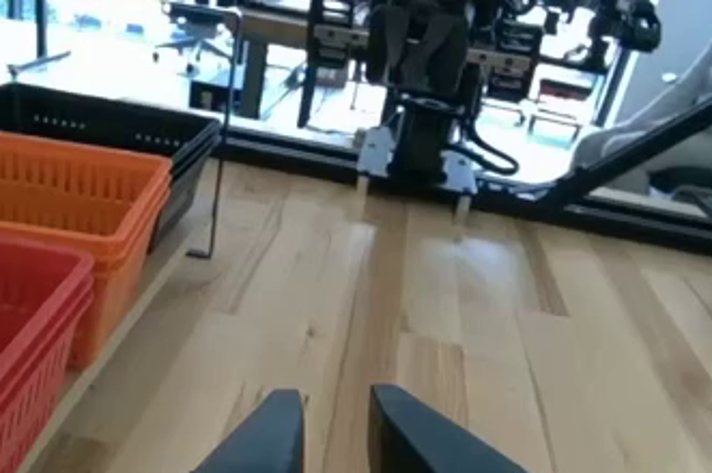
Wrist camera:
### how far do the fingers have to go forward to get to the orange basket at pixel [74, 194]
10.6 in forward.

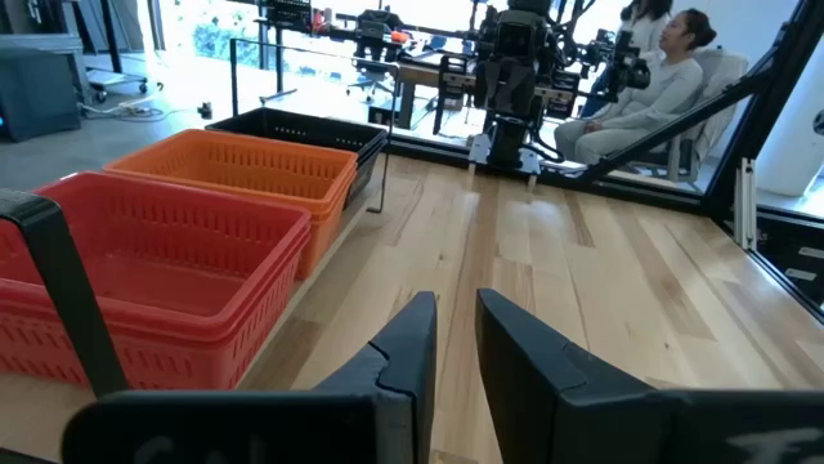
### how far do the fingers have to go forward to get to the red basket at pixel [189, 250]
6.7 in forward.

